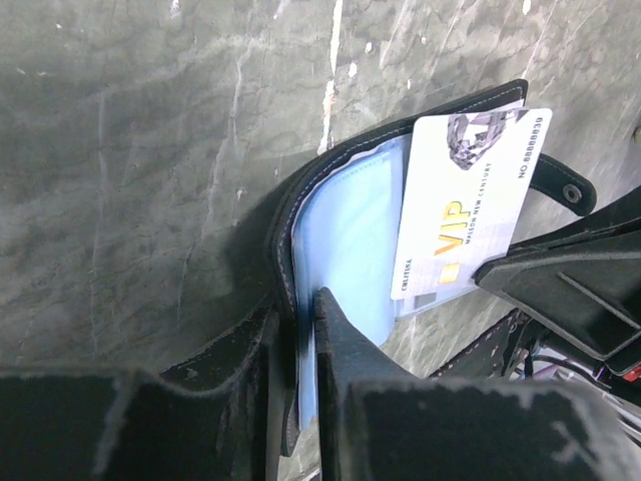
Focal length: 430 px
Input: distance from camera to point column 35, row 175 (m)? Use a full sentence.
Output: The depth of point column 35, row 175 is 0.085 metres.
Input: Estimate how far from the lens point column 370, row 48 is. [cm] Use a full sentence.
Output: In this image, the depth of point column 370, row 48 is roughly 13.5 centimetres.
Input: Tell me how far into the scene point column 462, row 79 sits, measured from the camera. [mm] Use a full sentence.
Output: The range from the camera to point column 462, row 79 is 179 millimetres.
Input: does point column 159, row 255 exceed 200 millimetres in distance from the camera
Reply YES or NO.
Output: NO
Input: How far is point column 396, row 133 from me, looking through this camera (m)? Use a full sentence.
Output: Point column 396, row 133 has a depth from the camera of 0.153 metres.
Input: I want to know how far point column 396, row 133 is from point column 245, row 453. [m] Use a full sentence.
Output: In the real scene, point column 396, row 133 and point column 245, row 453 are separated by 0.118 metres, point to point.
